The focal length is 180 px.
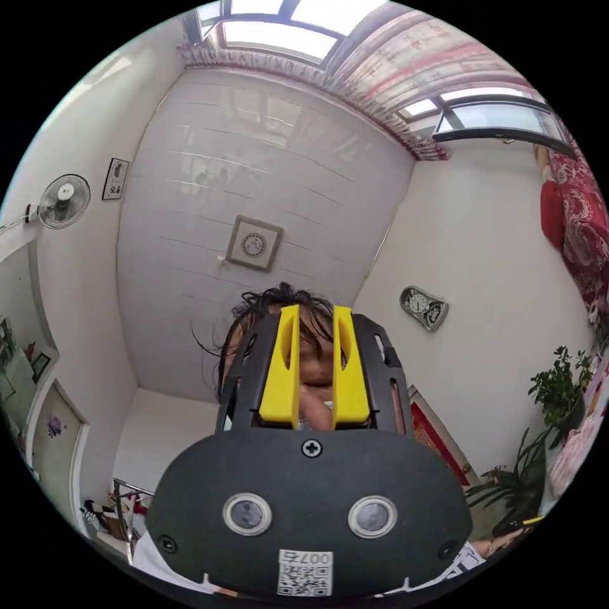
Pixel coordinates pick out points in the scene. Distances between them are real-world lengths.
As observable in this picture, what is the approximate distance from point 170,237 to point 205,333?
3.996 feet

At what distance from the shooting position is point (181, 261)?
159.3 cm

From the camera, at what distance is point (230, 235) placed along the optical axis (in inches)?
64.15

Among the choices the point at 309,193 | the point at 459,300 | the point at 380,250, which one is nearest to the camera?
the point at 459,300

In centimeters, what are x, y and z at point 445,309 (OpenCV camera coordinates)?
(131.5, -3.0, 136.9)

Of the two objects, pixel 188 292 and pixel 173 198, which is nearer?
pixel 173 198

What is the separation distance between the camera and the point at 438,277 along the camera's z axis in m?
1.463

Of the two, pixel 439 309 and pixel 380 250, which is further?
pixel 380 250

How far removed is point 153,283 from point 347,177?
8.121 feet

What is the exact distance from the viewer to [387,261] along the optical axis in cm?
208.4

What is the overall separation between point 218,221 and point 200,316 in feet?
3.629

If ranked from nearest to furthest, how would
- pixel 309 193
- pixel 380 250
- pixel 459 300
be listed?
1. pixel 459 300
2. pixel 309 193
3. pixel 380 250

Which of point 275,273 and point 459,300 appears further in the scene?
point 275,273

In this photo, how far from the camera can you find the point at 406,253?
182.2cm

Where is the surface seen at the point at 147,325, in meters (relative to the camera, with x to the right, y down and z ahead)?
(-2.029, 0.171, 1.757)

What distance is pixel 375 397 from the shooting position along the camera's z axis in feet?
0.208

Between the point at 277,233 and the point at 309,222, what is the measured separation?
0.367 m

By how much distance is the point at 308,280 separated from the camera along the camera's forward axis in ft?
6.905

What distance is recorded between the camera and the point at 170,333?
6.262 ft

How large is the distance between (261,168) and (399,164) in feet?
5.624

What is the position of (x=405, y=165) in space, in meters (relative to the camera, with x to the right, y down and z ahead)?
(1.316, -1.916, 1.641)

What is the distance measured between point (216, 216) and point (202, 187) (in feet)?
1.114

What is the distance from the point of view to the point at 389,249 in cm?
205.3
